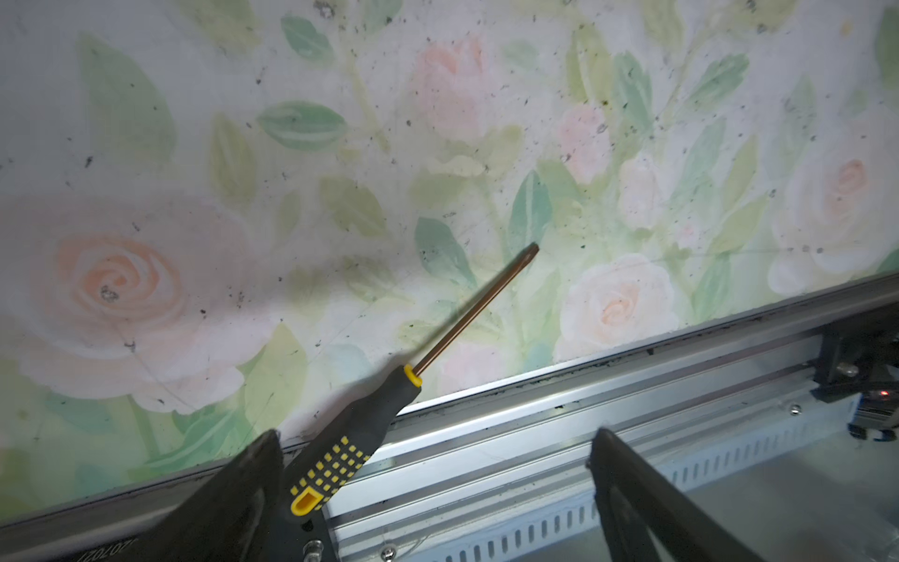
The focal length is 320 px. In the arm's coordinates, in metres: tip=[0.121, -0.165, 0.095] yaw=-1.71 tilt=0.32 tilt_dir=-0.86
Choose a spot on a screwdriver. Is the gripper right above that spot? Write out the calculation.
Screwdriver: at (389, 404)
Where the gripper would land: (403, 331)
Gap right in the image ≈ -0.011 m
Gap up in the image ≈ -0.032 m
Image right, in the arm's axes = (cos(yaw), sin(yaw)) = (cos(-1.71), sin(-1.71)) = (-0.139, -0.990)
Image up, in the arm's axes = (-sin(yaw), cos(yaw)) = (0.990, -0.139)
Move = gap right * image right + gap up * image up = -0.011 * (-0.139, -0.990) + (-0.032) * (0.990, -0.139) = (-0.030, 0.015) m
Goal = tip + move = (0.121, -0.165) + (-0.030, 0.015) = (0.091, -0.150) m
Distance to move = sqrt((-0.030)^2 + 0.015^2) = 0.034 m
Lined up (within 0.02 m)? 0.034 >= 0.02, so no
